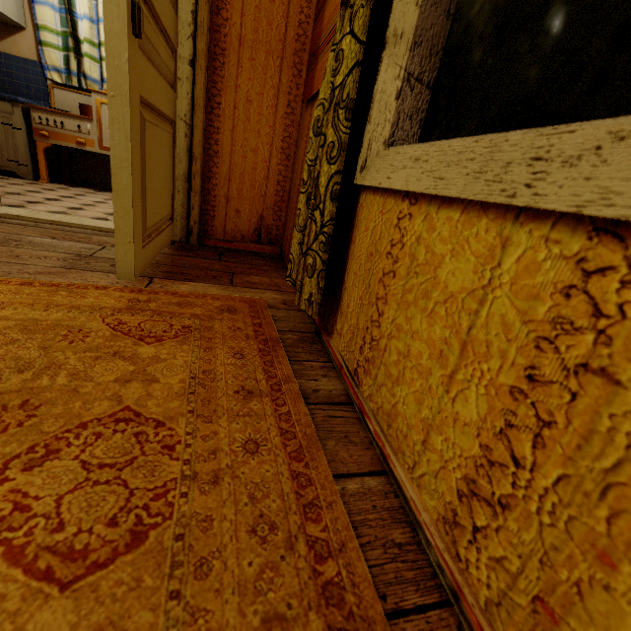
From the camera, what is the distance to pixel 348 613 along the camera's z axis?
18.2 inches

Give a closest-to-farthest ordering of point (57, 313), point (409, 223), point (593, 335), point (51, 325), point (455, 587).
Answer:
point (593, 335)
point (455, 587)
point (409, 223)
point (51, 325)
point (57, 313)

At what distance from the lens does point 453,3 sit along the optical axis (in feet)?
2.58

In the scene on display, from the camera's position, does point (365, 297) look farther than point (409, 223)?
Yes

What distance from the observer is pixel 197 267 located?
1858mm

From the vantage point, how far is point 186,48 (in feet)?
6.22

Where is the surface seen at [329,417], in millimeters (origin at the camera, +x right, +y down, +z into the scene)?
(39, 282, 872)

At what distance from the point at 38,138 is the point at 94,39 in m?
1.35

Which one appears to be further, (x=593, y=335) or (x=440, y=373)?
(x=440, y=373)

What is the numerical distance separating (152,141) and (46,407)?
52.0 inches

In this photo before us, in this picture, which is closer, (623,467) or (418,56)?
(623,467)

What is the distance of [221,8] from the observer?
1880mm

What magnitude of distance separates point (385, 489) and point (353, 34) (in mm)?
1214

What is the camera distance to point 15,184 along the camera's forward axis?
3.18m

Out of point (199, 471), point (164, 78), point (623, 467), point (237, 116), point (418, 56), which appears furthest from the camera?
point (237, 116)

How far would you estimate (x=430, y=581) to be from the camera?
1.77 feet

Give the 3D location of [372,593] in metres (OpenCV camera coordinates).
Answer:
(0.09, 0.43, 0.49)

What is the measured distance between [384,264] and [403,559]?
0.63 metres

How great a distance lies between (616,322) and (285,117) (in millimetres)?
2366

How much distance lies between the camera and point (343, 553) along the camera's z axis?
1.76 feet

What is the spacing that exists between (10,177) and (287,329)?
424 cm

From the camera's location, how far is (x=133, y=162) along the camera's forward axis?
126 cm

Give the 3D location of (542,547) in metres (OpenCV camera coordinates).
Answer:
(0.28, 0.28, 0.39)
